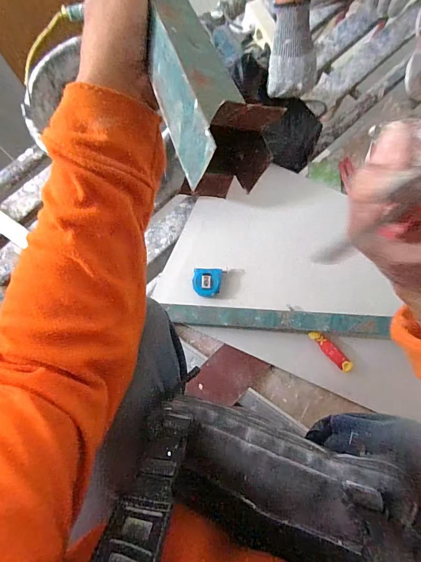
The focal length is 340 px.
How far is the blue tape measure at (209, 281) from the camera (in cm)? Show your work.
Edge pixels: (192, 283), (221, 283)
Physical span ≈ 6.4 cm
Apparent span = 221 - 192 = 29 px
Distance from the camera = focal length × physical span / apparent span = 340 × 6.4 / 29 = 75.0 cm
